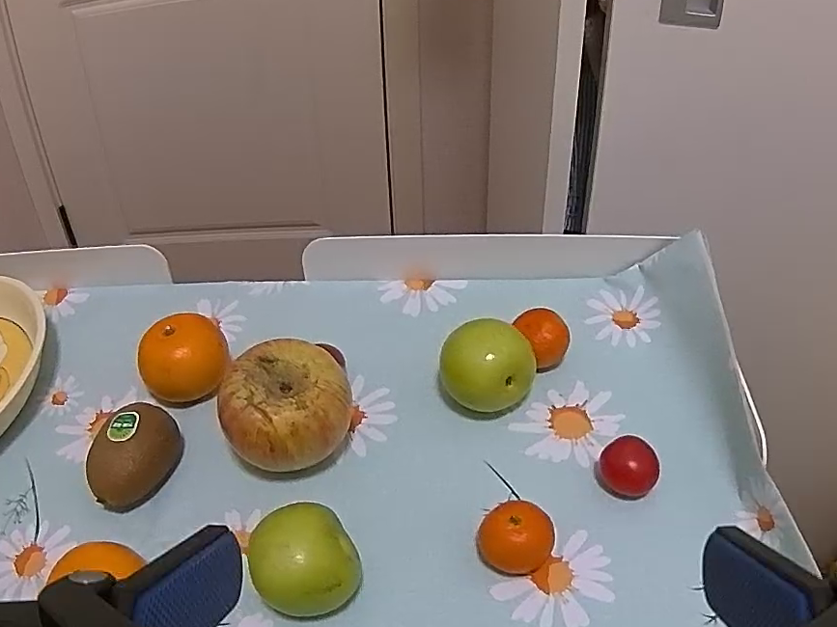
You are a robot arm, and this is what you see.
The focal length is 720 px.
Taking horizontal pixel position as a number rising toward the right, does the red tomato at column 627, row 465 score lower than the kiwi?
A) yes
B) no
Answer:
B
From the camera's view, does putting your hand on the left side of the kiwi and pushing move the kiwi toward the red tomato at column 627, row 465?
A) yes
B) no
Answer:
A
